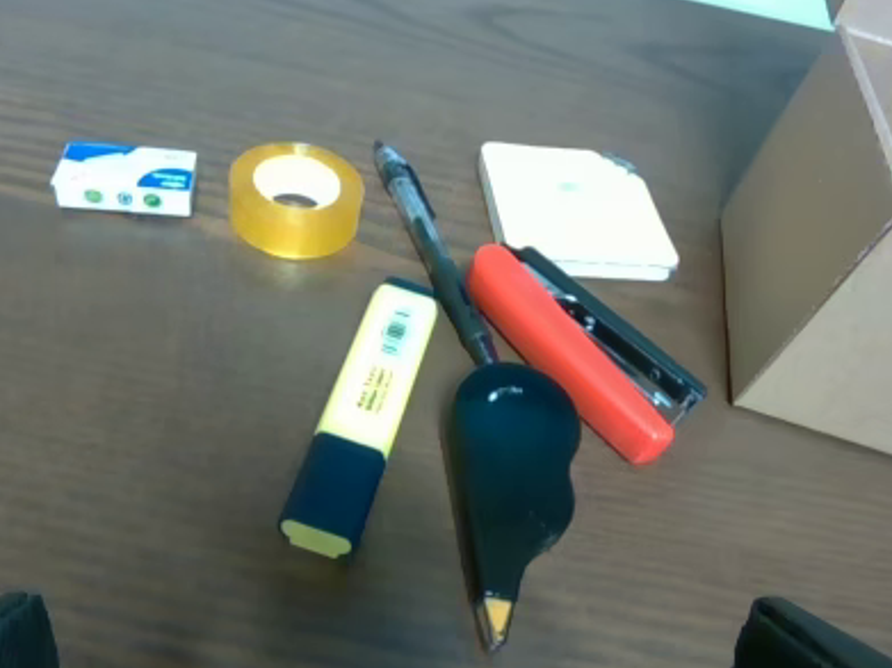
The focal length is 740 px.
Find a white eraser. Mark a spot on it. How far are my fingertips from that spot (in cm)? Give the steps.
Where the fingertips would meet: pixel (381, 637), depth ≈ 9.5 cm
White eraser: pixel (112, 178), depth ≈ 29.3 cm
Forward = object depth - fingertip depth = 29.3 - 9.5 = 19.8 cm
Right of the fingertips ≈ -10.8 cm
Down from the fingertips ≈ -11.2 cm
Distance = √(forward² + right² + down²) = √(19.8² + (-10.8)² + (-11.2)²) = 25.2 cm
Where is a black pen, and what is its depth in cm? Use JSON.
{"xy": [395, 172], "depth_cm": 33.6}
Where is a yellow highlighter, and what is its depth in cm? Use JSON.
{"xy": [325, 514], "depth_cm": 21.7}
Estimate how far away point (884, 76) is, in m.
0.303
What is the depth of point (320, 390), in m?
0.264
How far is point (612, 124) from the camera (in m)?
0.416
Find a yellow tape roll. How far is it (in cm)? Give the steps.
Pixel: (295, 183)
Edges: (231, 201), (361, 201)
Size in the image = 361 - 231 = 130 px
Actual size ≈ 5.2 cm
Depth = focal length · actual size / size in the image = 740 · 5.2 / 130 = 29.6 cm
